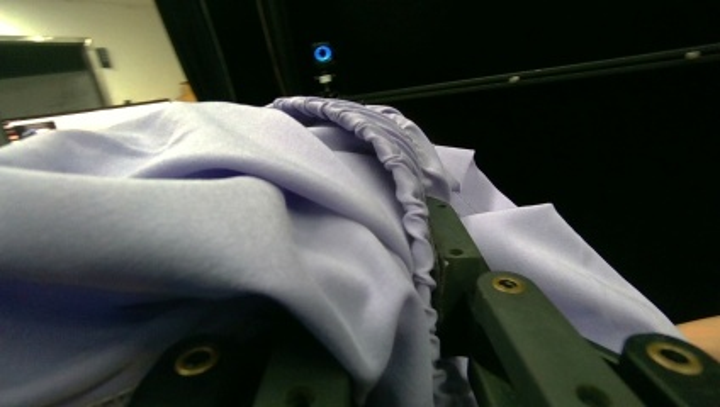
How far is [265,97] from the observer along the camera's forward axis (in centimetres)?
156.0
